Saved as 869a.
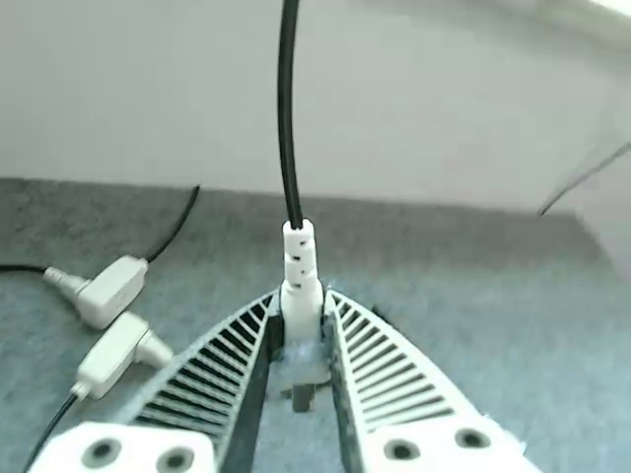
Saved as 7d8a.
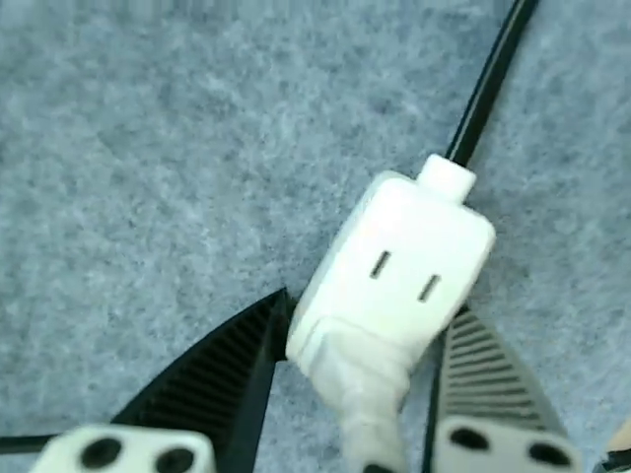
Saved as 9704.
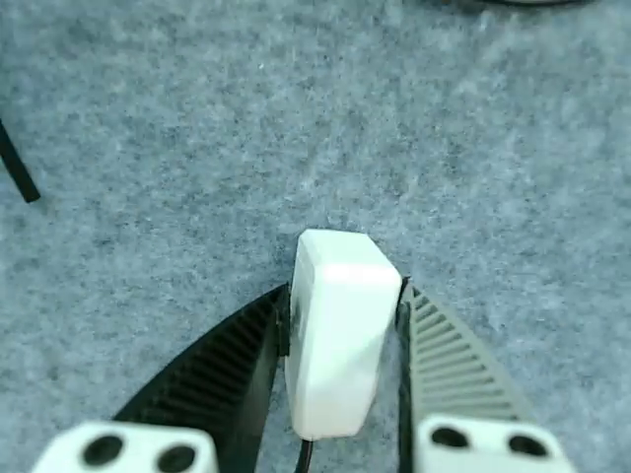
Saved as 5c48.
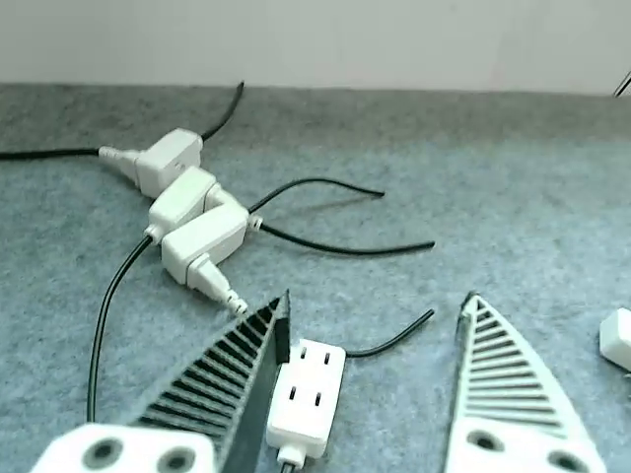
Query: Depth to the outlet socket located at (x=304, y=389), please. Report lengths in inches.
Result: Around 8.1 in.
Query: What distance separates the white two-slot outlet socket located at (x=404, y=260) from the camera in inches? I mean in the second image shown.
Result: Looks like 3.8 in.
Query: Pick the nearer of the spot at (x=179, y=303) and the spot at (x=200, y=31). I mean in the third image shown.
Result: I'd say the spot at (x=200, y=31).
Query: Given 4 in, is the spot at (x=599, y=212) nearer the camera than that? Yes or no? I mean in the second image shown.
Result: no
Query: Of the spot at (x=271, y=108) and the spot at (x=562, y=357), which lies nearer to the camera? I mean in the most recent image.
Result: Should be the spot at (x=562, y=357).
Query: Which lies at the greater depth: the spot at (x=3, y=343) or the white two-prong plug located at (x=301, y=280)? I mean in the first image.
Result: The spot at (x=3, y=343) is further.
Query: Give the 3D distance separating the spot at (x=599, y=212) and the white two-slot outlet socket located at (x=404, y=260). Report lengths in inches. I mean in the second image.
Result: Close to 2.5 in.
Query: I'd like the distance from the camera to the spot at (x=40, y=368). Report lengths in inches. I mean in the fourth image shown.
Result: I'd say 8.4 in.
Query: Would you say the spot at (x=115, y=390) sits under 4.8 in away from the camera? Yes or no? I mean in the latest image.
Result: no
